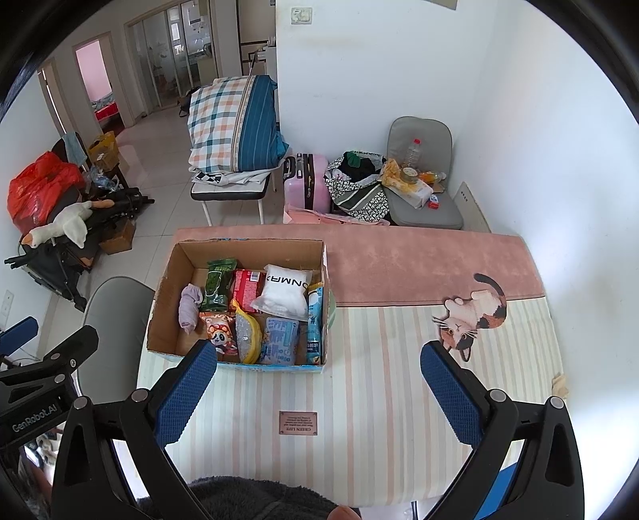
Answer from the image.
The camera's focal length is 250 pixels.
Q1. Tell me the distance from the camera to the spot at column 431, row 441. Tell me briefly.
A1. Around 37.6 centimeters.

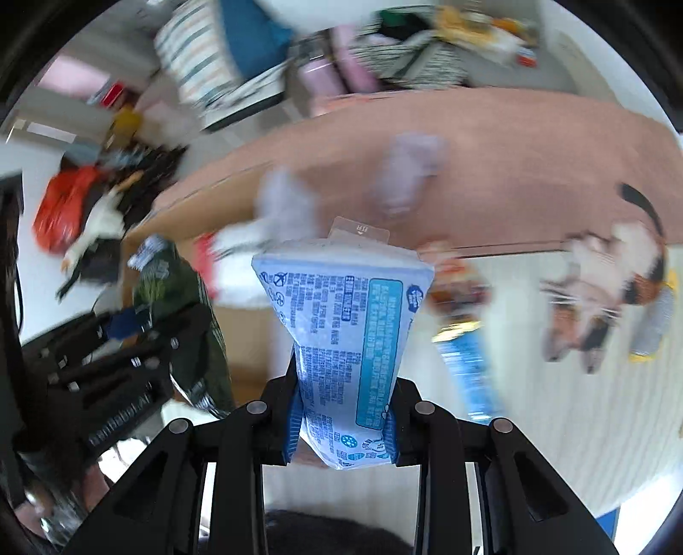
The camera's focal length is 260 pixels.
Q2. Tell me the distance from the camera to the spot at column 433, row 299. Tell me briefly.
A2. Around 24.4 centimeters.

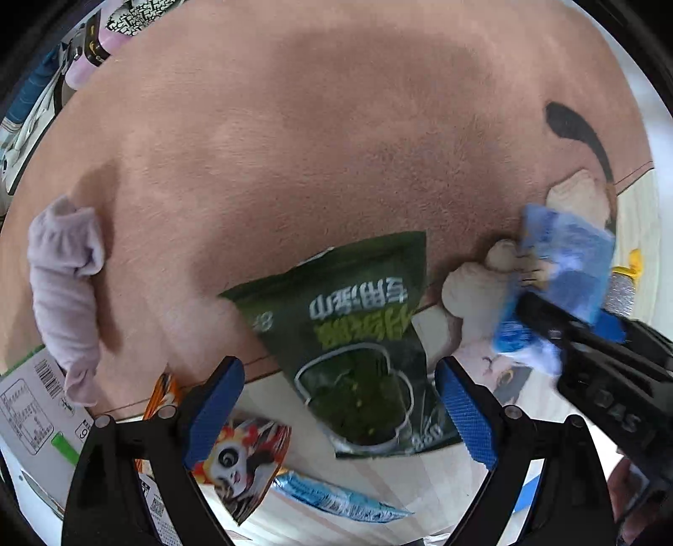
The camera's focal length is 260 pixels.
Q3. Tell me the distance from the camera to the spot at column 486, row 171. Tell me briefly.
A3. Around 9.6 centimeters.

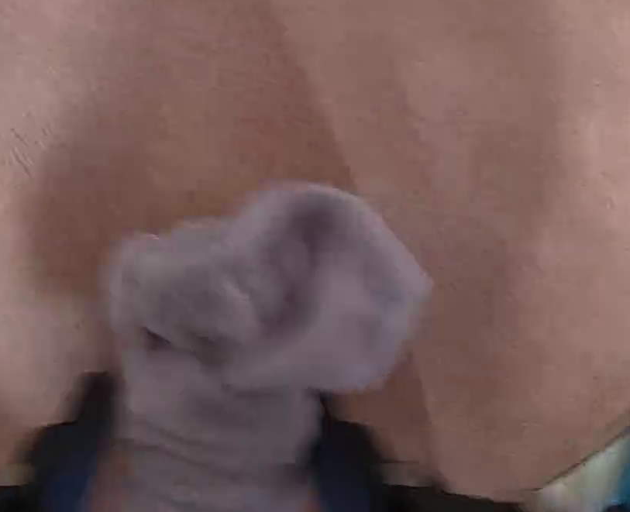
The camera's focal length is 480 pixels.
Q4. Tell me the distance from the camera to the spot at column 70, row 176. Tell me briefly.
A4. Around 8.2 centimeters.

